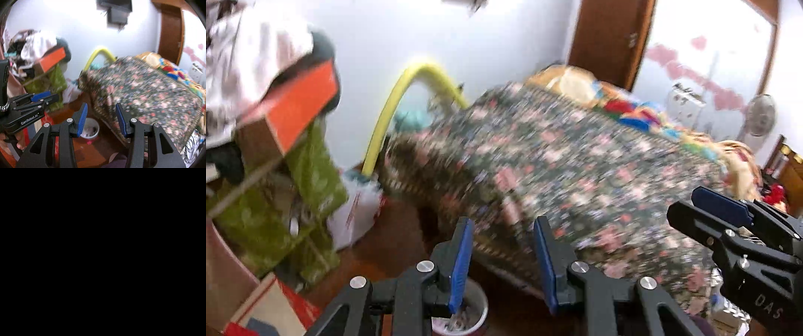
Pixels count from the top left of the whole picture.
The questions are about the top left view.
camera-nearest of the spot at (69,106) and the pink fleck @ (89,141) = pink fleck @ (89,141)
the spot at (117,65) vs the spot at (92,45) farther = spot at (92,45)
camera-to-spot at (38,117) distance (m) = 0.08
the spot at (81,125) camera depth (m) = 0.08
the spot at (163,105) or the spot at (49,64) nearer camera = spot at (163,105)
point-to-point distance the spot at (49,64)–the pink fleck @ (89,141) (m) = 0.75
